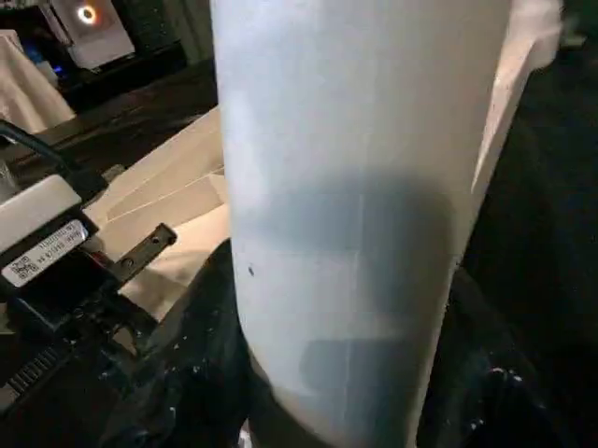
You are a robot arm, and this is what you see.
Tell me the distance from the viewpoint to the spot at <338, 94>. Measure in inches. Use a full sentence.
The spot at <338, 94> is at a depth of 1.9 inches.

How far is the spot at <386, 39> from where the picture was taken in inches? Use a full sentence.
The distance from the camera to the spot at <386, 39> is 1.8 inches.

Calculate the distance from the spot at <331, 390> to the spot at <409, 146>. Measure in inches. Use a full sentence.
Taking depth into account, the spot at <331, 390> and the spot at <409, 146> are 1.9 inches apart.

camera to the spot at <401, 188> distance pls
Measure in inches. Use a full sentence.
The range from the camera to the spot at <401, 188> is 2.1 inches.

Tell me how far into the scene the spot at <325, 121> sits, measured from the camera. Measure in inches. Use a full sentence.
In camera coordinates, the spot at <325, 121> has a depth of 2.0 inches.

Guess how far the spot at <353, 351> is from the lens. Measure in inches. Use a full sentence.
The distance between the lens and the spot at <353, 351> is 2.6 inches.

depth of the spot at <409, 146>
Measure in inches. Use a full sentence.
In this image, the depth of the spot at <409, 146> is roughly 2.0 inches.

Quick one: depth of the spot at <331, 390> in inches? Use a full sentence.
The scene depth at the spot at <331, 390> is 2.8 inches.

